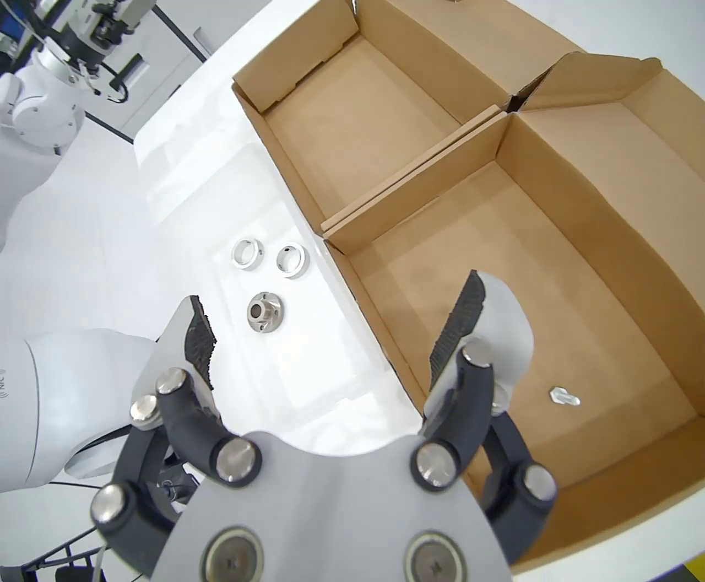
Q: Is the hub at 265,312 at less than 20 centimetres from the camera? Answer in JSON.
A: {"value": false}
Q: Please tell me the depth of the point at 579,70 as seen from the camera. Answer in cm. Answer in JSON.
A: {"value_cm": 21.7}
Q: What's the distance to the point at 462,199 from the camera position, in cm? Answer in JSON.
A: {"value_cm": 29.6}
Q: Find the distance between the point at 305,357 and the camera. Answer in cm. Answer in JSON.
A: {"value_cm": 33.3}
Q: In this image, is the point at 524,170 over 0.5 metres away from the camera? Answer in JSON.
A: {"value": false}
